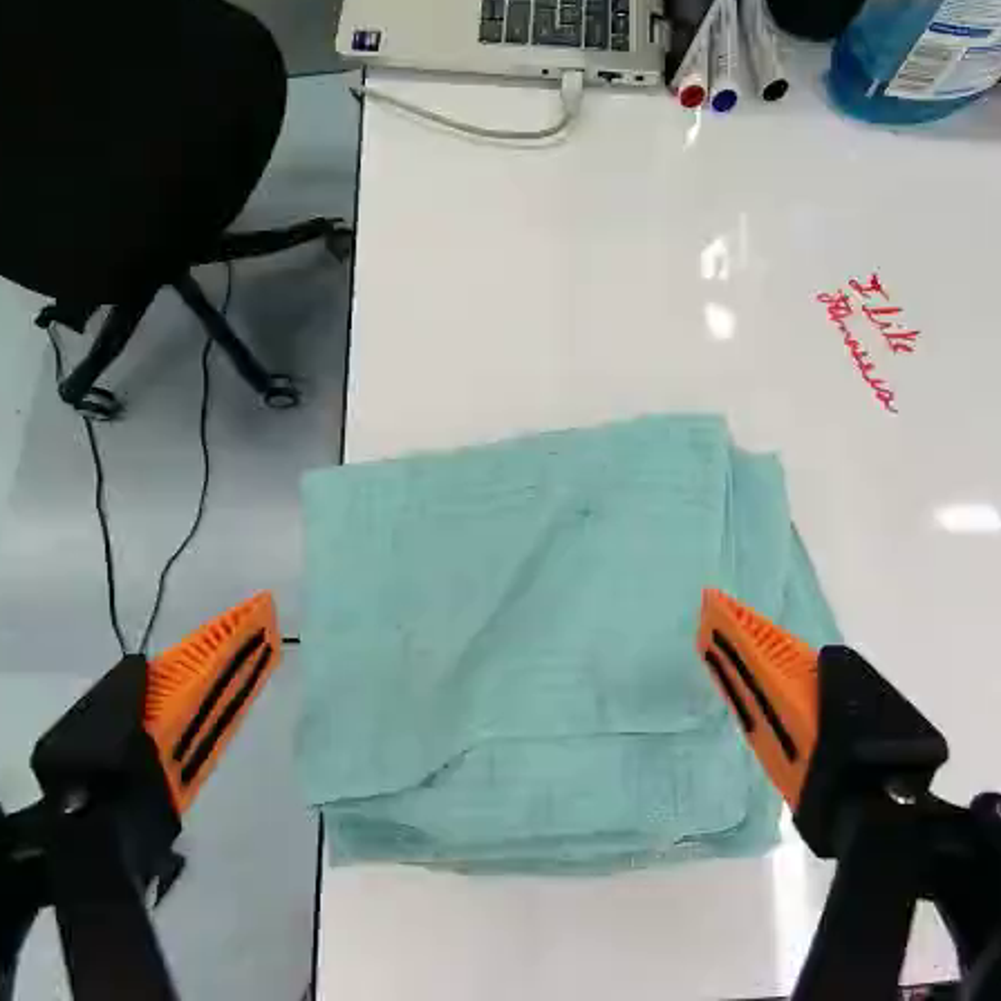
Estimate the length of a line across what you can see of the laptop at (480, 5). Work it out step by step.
Physical span ≈ 22.2 cm
Edge pixels: (343, 5), (661, 5)
Apparent span = 661 - 343 = 318 px
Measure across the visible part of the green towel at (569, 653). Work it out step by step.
Physical span ≈ 21.1 cm
Edge pixels: (569, 431), (569, 872)
Apparent span = 872 - 431 = 441 px
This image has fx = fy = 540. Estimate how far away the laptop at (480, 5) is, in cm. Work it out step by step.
Depth = focal length × physical span / apparent span = 540 × 22.2 / 318 = 37.7 cm
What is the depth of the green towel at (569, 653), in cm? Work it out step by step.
Depth = focal length × physical span / apparent span = 540 × 21.1 / 441 = 25.8 cm
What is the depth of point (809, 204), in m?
0.344
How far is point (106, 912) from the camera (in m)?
0.085
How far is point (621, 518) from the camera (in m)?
0.271
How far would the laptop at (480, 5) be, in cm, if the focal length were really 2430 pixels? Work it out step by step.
Depth = focal length × physical span / apparent span = 2430 × 22.2 / 318 = 169.6 cm
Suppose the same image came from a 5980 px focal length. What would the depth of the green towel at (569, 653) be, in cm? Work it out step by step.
Depth = focal length × physical span / apparent span = 5980 × 21.1 / 441 = 286.1 cm
